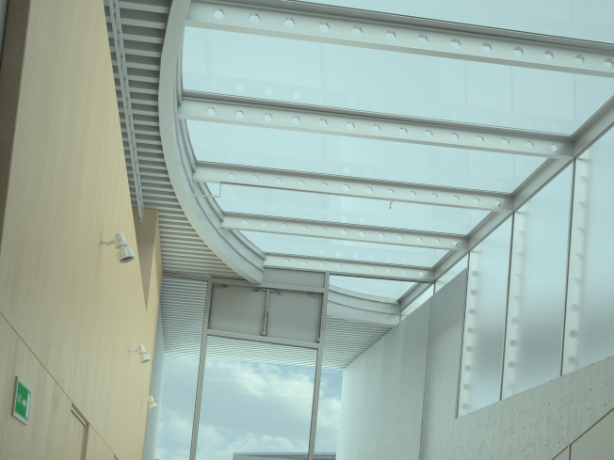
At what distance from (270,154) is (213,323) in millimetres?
4123

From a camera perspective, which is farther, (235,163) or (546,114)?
(235,163)

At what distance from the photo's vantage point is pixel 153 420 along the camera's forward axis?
12975mm

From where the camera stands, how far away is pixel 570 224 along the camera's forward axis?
9576mm

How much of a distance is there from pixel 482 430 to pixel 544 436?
6.53 feet

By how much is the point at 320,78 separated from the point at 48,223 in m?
5.69

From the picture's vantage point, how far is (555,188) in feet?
33.6

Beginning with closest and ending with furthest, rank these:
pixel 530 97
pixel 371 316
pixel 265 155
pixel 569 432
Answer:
pixel 569 432, pixel 530 97, pixel 265 155, pixel 371 316

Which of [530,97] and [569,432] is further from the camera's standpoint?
[530,97]

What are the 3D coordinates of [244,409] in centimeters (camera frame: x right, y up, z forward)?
(-106, -292, 1328)

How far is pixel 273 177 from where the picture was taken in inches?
435

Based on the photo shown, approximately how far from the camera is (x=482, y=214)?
1219cm

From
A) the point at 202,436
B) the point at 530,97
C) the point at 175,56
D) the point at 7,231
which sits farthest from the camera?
the point at 202,436

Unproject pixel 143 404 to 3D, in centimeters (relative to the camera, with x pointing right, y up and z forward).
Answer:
(-240, -247, 1155)

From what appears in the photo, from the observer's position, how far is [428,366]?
45.8ft

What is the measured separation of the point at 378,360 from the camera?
14.0 meters

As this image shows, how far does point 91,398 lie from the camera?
17.7 ft

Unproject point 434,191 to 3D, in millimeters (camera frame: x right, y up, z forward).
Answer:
(1712, 480, 11370)

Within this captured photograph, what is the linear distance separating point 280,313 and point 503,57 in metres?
7.01

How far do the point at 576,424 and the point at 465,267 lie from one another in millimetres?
5062

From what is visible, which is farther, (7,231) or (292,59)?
(292,59)

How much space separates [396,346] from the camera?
14.1m

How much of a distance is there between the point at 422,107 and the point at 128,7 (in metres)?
3.55
